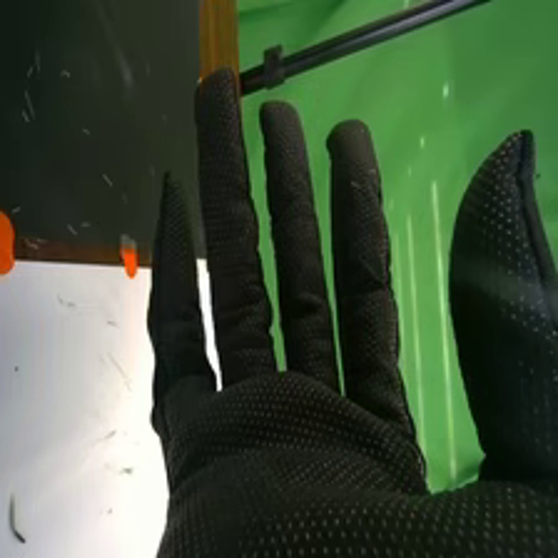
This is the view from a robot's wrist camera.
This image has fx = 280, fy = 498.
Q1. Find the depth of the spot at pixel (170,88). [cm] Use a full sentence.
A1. The camera is separated from the spot at pixel (170,88) by 27.7 cm.

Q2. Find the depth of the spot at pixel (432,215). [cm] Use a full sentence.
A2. The camera is separated from the spot at pixel (432,215) by 103.0 cm.

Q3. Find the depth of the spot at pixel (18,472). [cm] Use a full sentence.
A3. The camera is separated from the spot at pixel (18,472) by 13.6 cm.

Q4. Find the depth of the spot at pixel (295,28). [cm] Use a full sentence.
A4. The camera is separated from the spot at pixel (295,28) by 113.0 cm.

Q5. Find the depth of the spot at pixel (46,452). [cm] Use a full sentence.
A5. The camera is separated from the spot at pixel (46,452) by 14.7 cm.

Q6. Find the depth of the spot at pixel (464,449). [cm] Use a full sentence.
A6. The camera is separated from the spot at pixel (464,449) by 112.4 cm.

